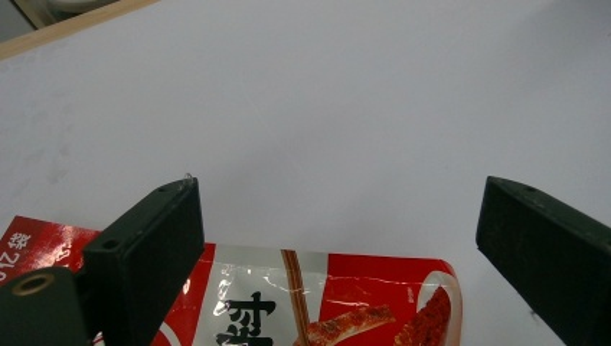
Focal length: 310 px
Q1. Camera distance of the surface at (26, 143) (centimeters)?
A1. About 22.7 cm

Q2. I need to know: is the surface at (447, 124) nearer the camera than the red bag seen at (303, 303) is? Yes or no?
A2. No

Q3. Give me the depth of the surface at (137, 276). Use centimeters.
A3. About 6.3 cm

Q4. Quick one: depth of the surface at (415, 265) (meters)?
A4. About 0.137 m

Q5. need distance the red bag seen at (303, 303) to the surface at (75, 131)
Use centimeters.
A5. About 21.3 cm

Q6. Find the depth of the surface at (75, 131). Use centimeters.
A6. About 23.0 cm

